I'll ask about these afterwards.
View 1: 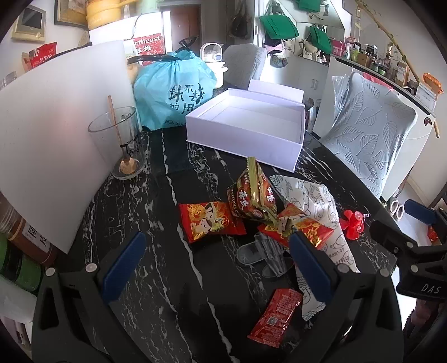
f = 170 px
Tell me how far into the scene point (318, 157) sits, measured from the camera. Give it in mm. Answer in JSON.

{"result_mm": 327}

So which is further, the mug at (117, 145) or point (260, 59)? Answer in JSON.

{"result": "point (260, 59)"}

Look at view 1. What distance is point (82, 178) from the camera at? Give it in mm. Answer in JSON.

{"result_mm": 219}

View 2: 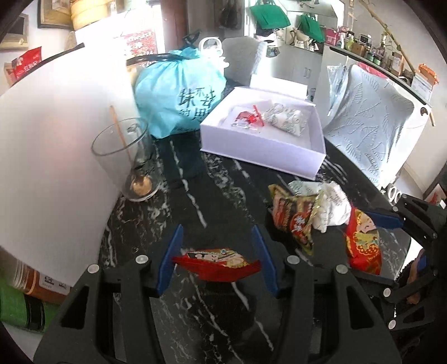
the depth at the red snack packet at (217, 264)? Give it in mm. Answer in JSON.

{"result_mm": 91}

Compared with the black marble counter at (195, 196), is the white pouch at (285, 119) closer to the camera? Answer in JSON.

{"result": false}

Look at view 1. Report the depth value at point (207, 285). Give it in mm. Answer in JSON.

{"result_mm": 166}

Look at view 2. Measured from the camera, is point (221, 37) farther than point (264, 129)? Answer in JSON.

{"result": true}

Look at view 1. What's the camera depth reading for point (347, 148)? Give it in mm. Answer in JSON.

{"result_mm": 703}

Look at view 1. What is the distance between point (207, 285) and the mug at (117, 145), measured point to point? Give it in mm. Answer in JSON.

{"result_mm": 227}

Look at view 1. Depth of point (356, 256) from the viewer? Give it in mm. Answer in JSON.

{"result_mm": 171}

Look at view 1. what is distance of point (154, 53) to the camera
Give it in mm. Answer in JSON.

{"result_mm": 726}

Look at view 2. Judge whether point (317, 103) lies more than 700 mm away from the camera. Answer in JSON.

{"result": true}

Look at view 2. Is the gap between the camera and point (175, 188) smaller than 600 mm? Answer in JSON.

{"result": true}

